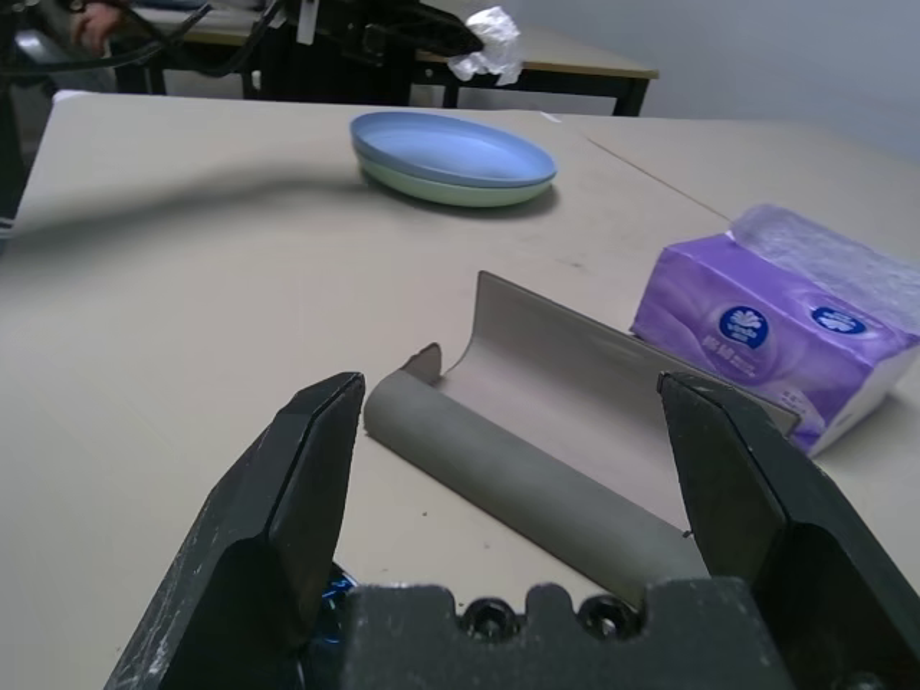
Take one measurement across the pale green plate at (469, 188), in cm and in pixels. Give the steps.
Actual span ≈ 14.3 cm
Edge pixels: (368, 175), (534, 197)
Span in the image = √((534 - 368)² + (197 - 175)²) = 167 px
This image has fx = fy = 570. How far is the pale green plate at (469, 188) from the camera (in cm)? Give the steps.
Distance from the camera = focal length · actual span / span in the image = 570 · 14.3 / 167 = 48.8 cm
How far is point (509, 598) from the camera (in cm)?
19.6
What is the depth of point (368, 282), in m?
0.355
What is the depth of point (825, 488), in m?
0.082
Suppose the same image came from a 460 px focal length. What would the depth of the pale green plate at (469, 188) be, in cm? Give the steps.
Distance from the camera = focal length · actual span / span in the image = 460 · 14.3 / 167 = 39.4 cm
